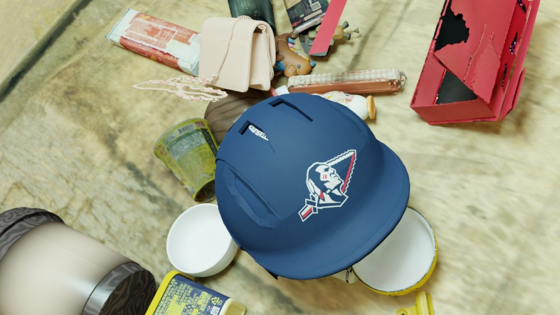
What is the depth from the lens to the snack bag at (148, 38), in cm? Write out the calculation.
Edges: (106, 35), (198, 71)
True span parallel to the image plane ≈ 18.5 cm
Span in the image = √((198 - 106)² + (71 - 35)²) = 99 px
Focal length ≈ 600 px
Depth = focal length × true span / span in the image = 600 × 18.5 / 99 = 112.1 cm
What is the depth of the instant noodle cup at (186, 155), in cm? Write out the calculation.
Edges: (198, 118), (198, 202)
True span parallel to the image plane ≈ 13.3 cm
Span in the image = 202 - 118 = 84 px
Depth = focal length × true span / span in the image = 600 × 13.3 / 84 = 95.0 cm
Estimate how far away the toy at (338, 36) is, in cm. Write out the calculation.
Edges: (306, 53), (357, 27)
True span parallel to the image plane ≈ 9.6 cm
Span in the image = √((357 - 306)² + (53 - 27)²) = 57 px
Depth = focal length × true span / span in the image = 600 × 9.6 / 57 = 101.1 cm
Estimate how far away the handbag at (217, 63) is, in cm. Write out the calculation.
Edges: (133, 84), (272, 75)
True span parallel to the image plane ≈ 21.8 cm
Span in the image = √((272 - 133)² + (84 - 75)²) = 139 px
Depth = focal length × true span / span in the image = 600 × 21.8 / 139 = 94.1 cm
